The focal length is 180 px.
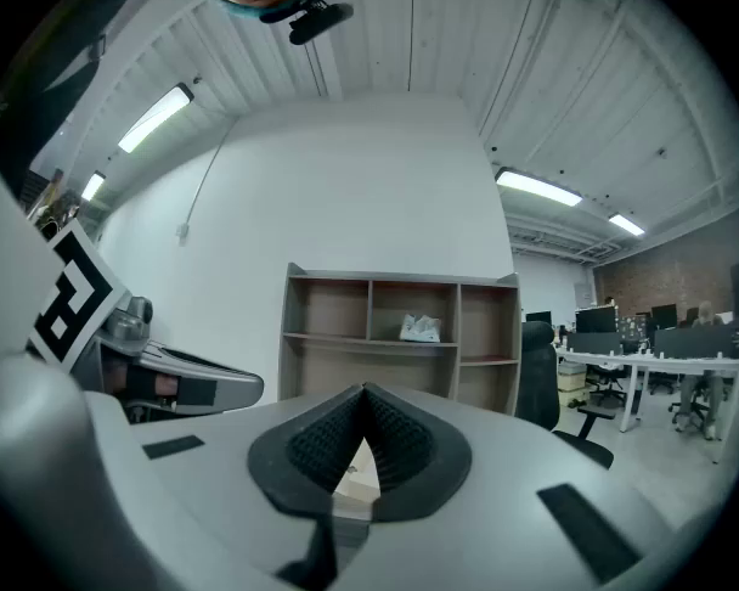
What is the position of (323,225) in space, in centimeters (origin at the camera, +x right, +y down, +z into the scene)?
(-21.2, -32.7, 81.2)

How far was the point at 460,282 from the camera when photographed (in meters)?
0.597

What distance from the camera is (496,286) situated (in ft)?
1.938

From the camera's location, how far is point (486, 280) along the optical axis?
721 mm

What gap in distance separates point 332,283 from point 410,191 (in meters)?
0.585

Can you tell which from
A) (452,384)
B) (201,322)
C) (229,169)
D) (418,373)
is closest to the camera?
(452,384)

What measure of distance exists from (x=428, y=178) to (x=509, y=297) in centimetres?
68.6

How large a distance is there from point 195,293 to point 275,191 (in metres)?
0.742

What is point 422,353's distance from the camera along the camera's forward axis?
68.9cm

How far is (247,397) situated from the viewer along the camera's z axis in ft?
0.387

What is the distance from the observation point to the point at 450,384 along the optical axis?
1.929ft

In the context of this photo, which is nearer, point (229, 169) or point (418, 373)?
point (418, 373)

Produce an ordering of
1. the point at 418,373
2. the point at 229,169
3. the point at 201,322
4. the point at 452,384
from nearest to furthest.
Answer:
the point at 452,384 < the point at 418,373 < the point at 201,322 < the point at 229,169

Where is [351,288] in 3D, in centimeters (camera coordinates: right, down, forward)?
(-7.3, -2.8, 75.6)

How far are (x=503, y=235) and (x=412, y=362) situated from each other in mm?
737

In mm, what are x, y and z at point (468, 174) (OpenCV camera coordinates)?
(537, -652, 817)

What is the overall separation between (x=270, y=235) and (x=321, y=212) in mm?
282

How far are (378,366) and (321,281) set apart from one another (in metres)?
0.402

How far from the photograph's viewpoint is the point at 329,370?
0.711 meters

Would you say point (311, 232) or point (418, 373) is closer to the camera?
point (418, 373)

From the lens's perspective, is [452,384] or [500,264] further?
[500,264]

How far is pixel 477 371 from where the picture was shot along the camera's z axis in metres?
0.667

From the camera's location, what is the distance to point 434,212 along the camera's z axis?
0.788 meters
